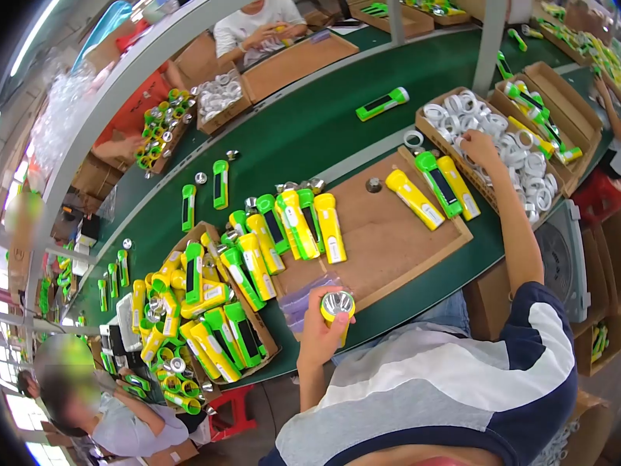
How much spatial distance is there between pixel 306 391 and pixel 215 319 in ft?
0.880

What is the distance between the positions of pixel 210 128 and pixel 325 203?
1.935ft

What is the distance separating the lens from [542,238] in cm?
52.6

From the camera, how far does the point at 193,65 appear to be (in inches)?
58.62

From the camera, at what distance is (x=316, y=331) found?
0.353 metres

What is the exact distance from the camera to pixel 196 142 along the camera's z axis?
915 millimetres

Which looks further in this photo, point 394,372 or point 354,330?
point 354,330

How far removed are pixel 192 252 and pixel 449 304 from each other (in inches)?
27.78

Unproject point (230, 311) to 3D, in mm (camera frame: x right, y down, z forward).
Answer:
(-191, 181, 520)

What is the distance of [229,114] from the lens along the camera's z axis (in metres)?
0.789

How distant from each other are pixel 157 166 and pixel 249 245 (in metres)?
0.696

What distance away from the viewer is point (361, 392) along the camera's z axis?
0.817 ft

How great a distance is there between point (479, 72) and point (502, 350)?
709 mm

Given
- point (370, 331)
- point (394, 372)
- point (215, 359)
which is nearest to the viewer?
point (394, 372)

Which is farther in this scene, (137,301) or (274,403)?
(274,403)

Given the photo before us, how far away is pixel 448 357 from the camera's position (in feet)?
0.758

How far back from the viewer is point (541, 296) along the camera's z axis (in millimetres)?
224

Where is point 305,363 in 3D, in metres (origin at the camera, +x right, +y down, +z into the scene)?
(-0.012, 0.220, 0.363)

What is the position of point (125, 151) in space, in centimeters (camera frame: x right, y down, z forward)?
(-80.7, -34.7, 76.2)

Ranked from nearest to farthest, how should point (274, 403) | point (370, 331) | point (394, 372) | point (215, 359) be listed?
point (394, 372)
point (215, 359)
point (370, 331)
point (274, 403)

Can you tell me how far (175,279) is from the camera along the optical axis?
54.8 cm

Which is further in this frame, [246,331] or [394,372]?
[246,331]

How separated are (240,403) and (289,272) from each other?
106.9 centimetres
